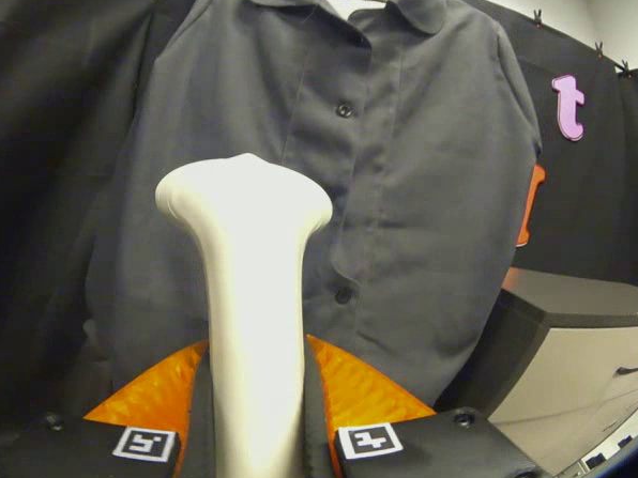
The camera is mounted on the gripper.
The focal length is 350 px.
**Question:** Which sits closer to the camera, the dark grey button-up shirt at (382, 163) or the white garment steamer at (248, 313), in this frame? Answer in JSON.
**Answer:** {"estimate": "white garment steamer"}

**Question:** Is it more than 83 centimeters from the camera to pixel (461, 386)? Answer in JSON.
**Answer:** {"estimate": false}

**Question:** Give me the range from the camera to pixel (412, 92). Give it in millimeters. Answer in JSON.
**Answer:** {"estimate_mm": 339}

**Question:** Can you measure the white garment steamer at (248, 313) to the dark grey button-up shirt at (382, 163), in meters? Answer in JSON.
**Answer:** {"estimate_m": 0.263}

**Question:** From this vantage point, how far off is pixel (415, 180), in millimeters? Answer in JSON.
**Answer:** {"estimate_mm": 343}

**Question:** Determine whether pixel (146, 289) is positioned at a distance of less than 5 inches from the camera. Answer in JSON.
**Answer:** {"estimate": false}

